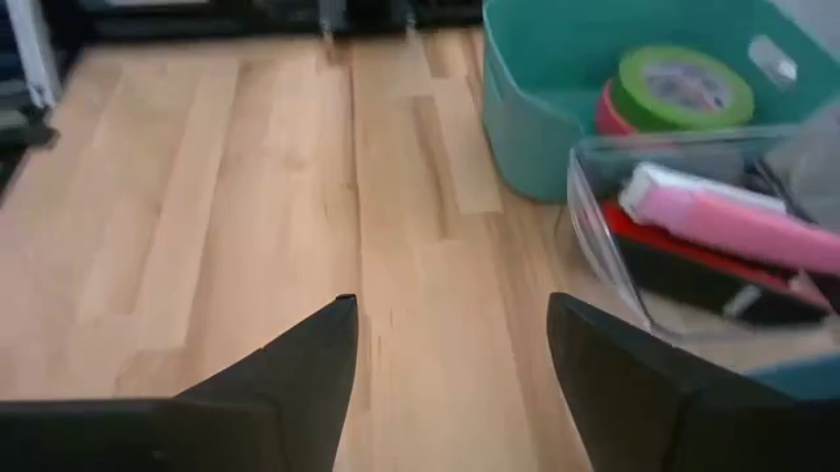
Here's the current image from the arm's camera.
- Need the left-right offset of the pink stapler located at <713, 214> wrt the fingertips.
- right 20.2 cm
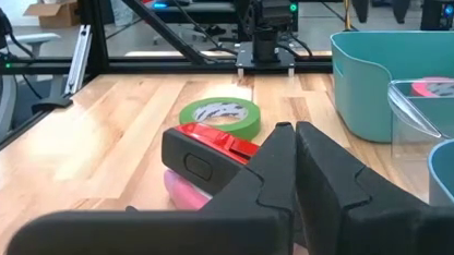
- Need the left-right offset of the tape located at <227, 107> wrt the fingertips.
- left 6.6 cm
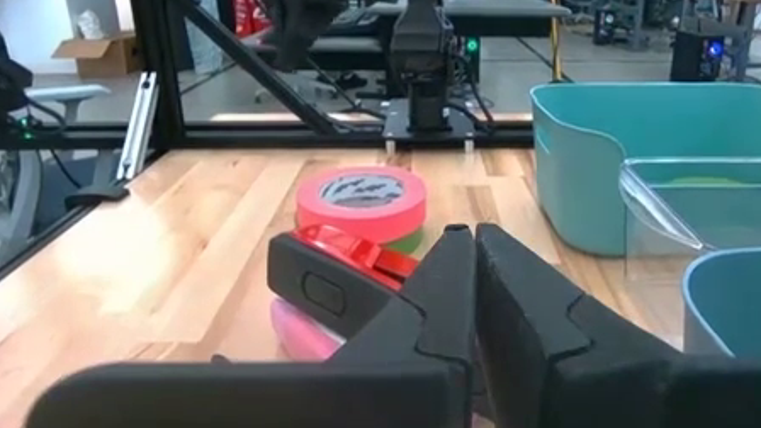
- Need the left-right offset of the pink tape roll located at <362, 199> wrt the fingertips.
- left 6.7 cm
